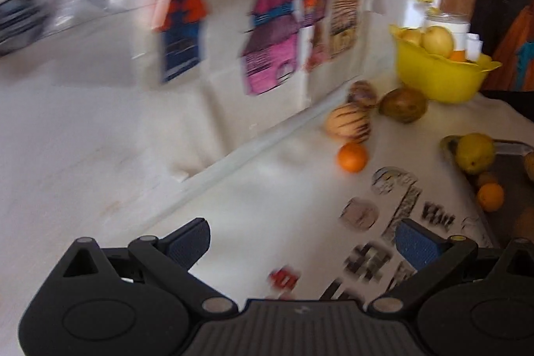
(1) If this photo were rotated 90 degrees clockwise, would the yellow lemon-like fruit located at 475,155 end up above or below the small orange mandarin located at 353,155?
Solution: Below
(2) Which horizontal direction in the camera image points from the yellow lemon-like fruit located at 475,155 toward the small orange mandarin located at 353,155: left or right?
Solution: Left
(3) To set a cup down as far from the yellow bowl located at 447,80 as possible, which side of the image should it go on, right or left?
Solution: Left
